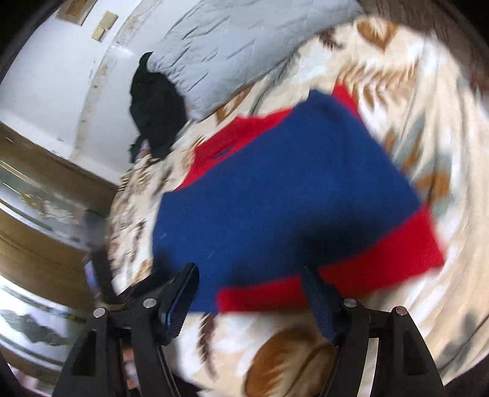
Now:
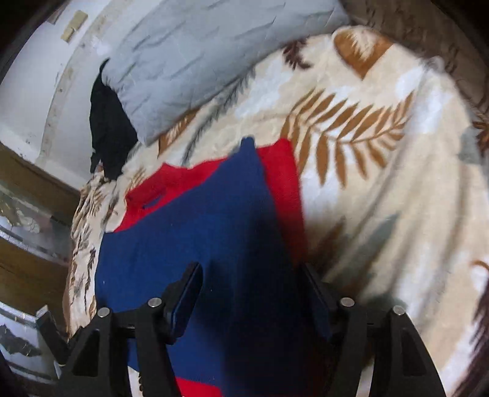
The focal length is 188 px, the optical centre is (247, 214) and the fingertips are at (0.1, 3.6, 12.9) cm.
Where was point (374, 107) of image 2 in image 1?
[395, 69]
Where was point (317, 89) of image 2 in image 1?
[353, 61]
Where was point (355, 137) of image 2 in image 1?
[387, 87]
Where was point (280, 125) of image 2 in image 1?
[332, 85]
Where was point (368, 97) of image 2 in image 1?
[390, 63]
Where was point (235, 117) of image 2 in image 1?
[292, 85]
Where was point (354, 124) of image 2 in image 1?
[385, 80]
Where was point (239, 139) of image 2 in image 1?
[301, 96]
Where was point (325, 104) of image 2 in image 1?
[361, 70]
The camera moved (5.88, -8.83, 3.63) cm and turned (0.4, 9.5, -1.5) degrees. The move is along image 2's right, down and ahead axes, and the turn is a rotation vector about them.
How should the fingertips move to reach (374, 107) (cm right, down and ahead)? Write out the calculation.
Same point in image 1: (395, 69)
Lens distortion: too large to triangulate
Depth by eye ≈ 13.3 cm
Right of the camera ≈ 12.8 cm
Down from the camera ≈ -10.7 cm
Offset = (right, down, depth) − fingertips = (12.8, -10.7, 13.3) − (0.1, 3.6, 12.9) = (12.7, -14.3, 0.4) cm
Is that point where the fingertips would close? no
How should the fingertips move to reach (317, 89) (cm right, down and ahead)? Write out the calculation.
Same point in image 1: (353, 61)
Lens distortion: too large to triangulate
Depth by eye ≈ 18.0 cm
Right of the camera ≈ 8.5 cm
Down from the camera ≈ -15.3 cm
Offset = (right, down, depth) − fingertips = (8.5, -15.3, 18.0) − (0.1, 3.6, 12.9) = (8.4, -18.9, 5.1) cm
Is that point where the fingertips would close? no
